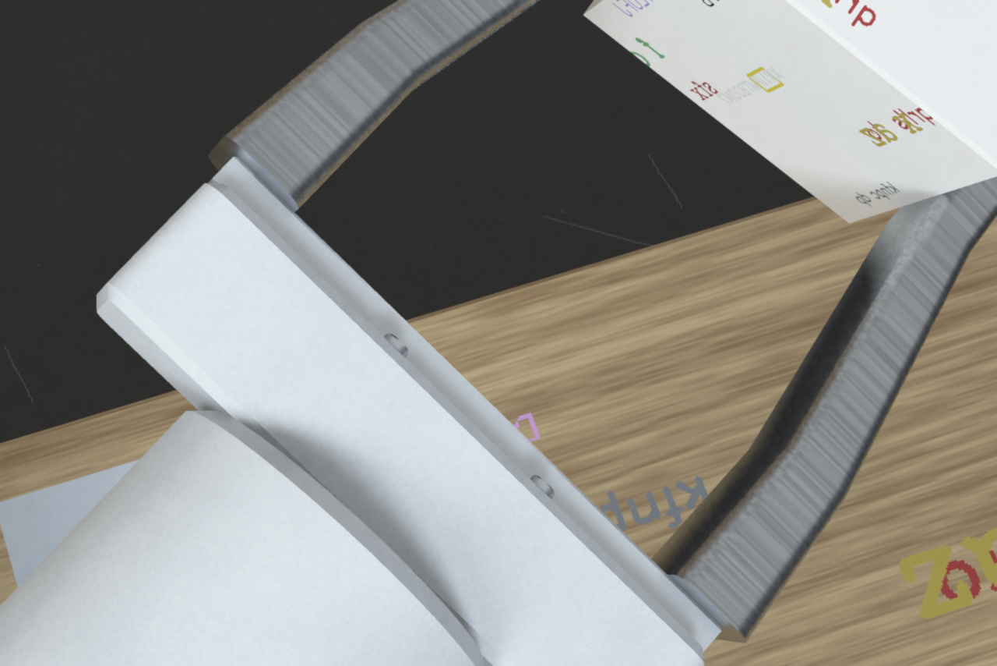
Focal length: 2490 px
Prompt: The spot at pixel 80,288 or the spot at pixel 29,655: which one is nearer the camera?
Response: The spot at pixel 29,655.

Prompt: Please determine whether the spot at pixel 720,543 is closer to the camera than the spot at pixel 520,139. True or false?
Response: True.

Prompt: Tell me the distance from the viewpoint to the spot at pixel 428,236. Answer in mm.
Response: Close to 1370 mm.

